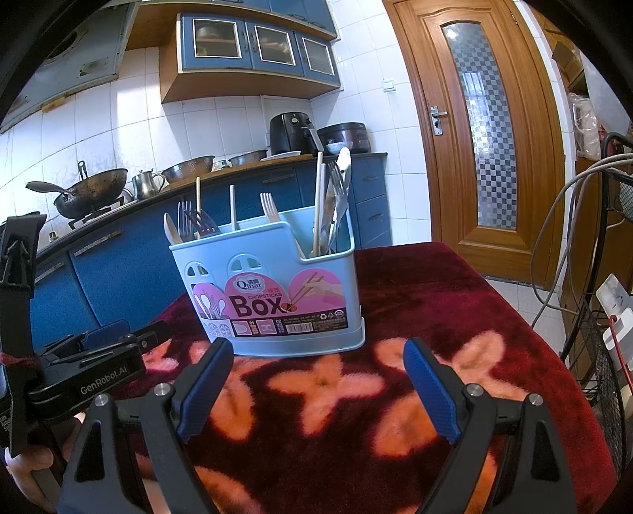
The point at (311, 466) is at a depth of 12.5 centimeters.
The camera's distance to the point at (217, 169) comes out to 109.8 centimeters.
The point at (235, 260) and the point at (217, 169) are 112.5 centimeters apart.
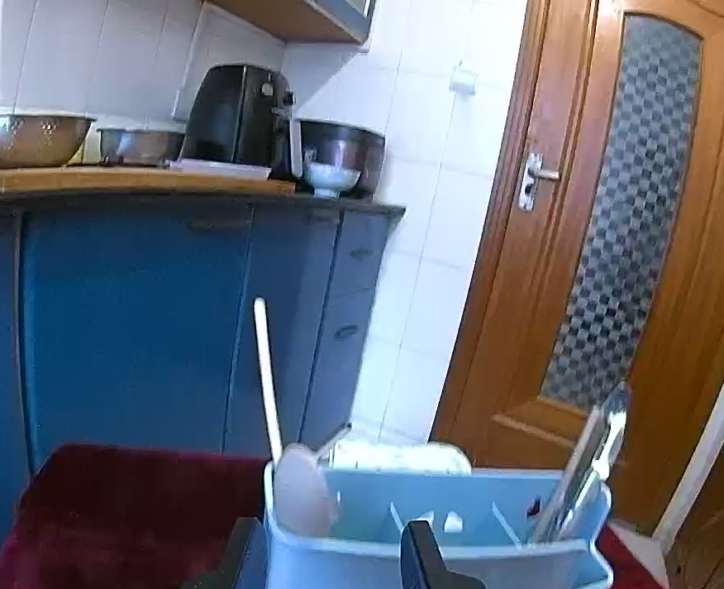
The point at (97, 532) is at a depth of 31.5 centimeters.
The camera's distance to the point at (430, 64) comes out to 153.0 centimeters.
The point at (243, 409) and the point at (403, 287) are 77.1 centimeters apart.
